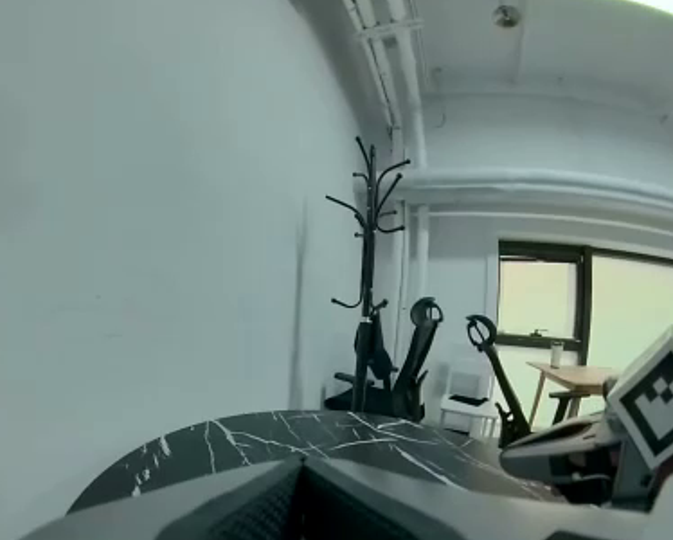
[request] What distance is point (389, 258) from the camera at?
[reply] I'd say 2.34 metres.
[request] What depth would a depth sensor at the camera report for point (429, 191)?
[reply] Roughly 2.12 metres from the viewpoint.
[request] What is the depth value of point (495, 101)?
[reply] 2.30 metres or so.
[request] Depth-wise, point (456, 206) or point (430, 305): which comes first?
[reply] It's point (430, 305).
